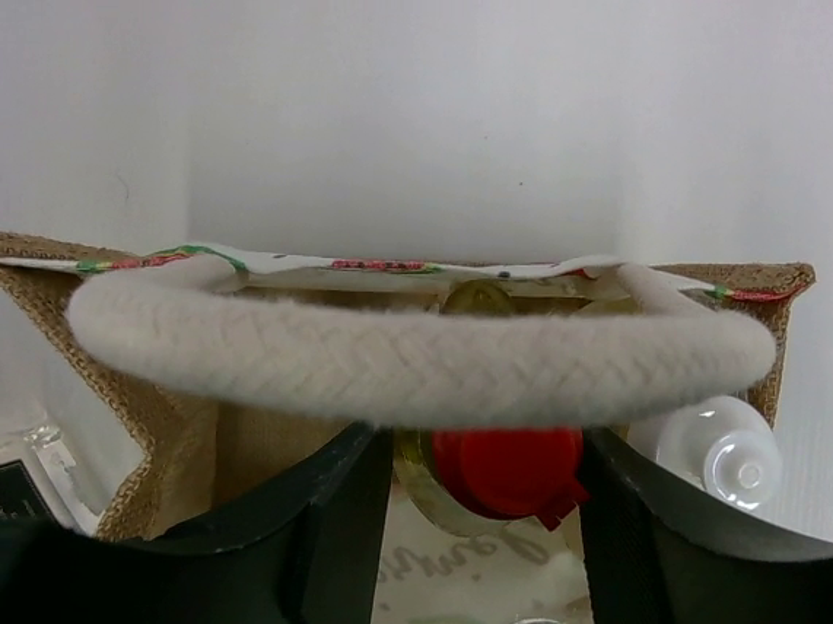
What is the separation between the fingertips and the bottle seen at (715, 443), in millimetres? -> 58 mm.
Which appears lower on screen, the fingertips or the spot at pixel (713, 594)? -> The spot at pixel (713, 594).
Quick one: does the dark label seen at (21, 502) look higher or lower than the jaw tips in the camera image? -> Lower.
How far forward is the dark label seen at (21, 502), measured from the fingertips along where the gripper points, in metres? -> 0.02 m.
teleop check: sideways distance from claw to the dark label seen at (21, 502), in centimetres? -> 19 cm left.
